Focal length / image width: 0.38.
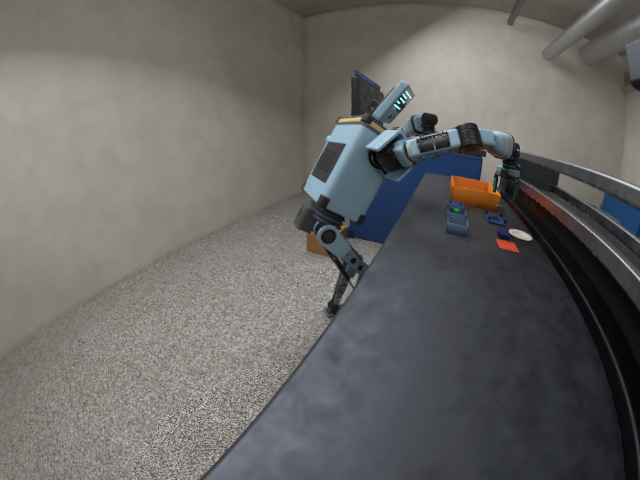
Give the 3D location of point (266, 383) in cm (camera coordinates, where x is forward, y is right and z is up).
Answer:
(115.8, -29.5, -79.1)

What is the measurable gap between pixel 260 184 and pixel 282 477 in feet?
12.521

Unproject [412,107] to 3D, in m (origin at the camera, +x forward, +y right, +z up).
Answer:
(3.350, 1.503, 2.153)

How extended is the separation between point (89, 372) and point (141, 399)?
1.802 ft

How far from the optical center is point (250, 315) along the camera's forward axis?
1.663 m

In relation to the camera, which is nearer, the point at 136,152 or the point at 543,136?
the point at 136,152

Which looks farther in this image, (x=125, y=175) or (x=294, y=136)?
(x=294, y=136)

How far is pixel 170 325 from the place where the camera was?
149.2 centimetres

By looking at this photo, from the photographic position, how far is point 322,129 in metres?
4.250

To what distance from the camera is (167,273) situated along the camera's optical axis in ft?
6.929

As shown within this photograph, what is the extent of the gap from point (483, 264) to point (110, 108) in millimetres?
2878

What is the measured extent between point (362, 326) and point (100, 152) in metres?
2.554

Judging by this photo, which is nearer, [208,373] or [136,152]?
[208,373]

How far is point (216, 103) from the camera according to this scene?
254.7 centimetres

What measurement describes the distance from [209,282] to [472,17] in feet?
17.086

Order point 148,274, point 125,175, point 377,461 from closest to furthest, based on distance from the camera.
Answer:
point 377,461, point 125,175, point 148,274

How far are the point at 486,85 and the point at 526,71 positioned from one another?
81.5 cm

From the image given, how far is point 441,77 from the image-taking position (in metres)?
2.903

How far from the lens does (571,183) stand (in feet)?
7.793

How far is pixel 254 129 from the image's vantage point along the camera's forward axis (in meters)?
3.275

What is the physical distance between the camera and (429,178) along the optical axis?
170.4 cm

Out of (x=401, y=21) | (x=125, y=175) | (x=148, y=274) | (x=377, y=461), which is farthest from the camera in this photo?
(x=401, y=21)

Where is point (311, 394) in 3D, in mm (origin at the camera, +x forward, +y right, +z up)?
(285, -12, -210)
